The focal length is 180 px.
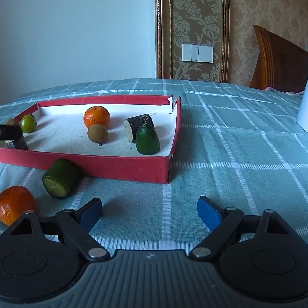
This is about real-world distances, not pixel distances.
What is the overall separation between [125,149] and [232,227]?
0.598 feet

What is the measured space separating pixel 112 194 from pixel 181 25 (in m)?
0.832

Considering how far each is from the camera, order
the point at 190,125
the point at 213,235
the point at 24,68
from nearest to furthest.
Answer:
the point at 213,235, the point at 190,125, the point at 24,68

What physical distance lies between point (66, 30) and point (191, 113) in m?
0.769

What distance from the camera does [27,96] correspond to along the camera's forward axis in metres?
0.560

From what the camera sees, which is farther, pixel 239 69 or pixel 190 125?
pixel 239 69

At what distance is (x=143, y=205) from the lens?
0.521 ft

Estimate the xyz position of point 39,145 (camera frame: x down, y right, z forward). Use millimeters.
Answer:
(-14, -183, 242)

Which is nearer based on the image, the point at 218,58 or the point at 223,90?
the point at 223,90

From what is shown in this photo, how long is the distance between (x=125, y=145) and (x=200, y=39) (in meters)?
0.780

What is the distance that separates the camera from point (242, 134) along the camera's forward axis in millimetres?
273

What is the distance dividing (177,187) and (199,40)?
83.3cm

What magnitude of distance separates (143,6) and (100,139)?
801 mm

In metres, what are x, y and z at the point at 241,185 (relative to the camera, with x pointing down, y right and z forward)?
(0.035, 0.098, 0.177)

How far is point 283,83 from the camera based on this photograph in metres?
0.867

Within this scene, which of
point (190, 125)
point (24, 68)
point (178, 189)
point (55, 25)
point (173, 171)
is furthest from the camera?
point (24, 68)

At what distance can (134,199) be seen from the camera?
165 mm

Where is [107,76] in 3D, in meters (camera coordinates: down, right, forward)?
(-0.392, -0.234, 0.811)

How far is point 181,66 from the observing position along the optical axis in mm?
784

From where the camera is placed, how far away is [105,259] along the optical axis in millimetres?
53

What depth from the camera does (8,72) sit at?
0.635 meters

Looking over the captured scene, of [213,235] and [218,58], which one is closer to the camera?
[213,235]

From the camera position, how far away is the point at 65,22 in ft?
1.960
